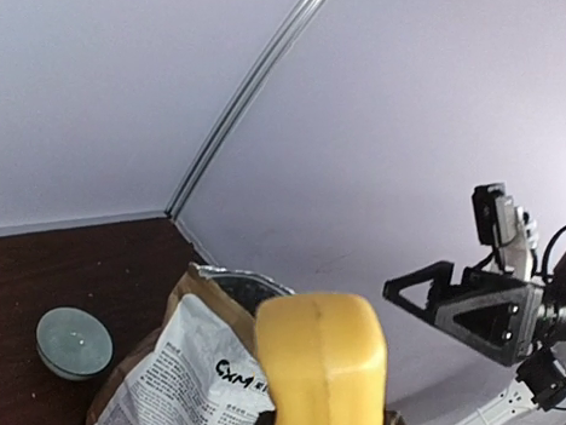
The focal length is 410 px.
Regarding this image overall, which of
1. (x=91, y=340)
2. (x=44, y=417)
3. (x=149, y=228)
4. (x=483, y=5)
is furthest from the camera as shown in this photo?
(x=149, y=228)

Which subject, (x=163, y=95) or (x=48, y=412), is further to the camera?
(x=163, y=95)

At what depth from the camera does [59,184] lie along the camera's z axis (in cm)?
68.2

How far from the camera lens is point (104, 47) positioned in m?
0.572

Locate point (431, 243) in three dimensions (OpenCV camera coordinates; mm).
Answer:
(284, 60, 745)

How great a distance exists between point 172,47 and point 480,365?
2.767 ft

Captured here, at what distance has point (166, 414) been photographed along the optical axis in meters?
0.363

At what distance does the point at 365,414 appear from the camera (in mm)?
66

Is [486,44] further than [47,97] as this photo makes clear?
Yes

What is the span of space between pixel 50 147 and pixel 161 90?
236 millimetres

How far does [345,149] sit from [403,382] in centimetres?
50.4

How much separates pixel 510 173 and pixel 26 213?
0.895 m

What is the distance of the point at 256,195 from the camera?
0.922m

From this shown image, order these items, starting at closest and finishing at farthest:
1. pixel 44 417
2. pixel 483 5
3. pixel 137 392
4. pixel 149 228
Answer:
1. pixel 137 392
2. pixel 44 417
3. pixel 483 5
4. pixel 149 228

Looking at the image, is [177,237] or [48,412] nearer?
[48,412]

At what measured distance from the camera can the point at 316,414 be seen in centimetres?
6.5

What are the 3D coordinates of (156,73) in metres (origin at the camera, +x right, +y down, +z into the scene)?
(-0.234, -0.252, 0.694)

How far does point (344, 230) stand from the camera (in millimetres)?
829

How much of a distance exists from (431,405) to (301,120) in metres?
0.672

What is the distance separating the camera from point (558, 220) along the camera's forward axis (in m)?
0.627

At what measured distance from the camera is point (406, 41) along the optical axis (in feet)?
2.437

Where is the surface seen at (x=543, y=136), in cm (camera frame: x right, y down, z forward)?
(47.4, -14.3, 63.2)

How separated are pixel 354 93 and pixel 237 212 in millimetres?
379
